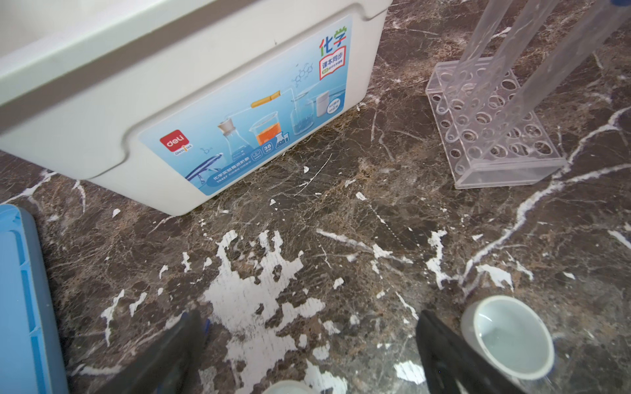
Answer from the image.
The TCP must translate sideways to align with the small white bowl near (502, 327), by 15 cm to the right.
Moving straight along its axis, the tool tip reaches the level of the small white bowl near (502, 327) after 5 cm.
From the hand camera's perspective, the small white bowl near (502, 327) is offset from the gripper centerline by 7 cm down.
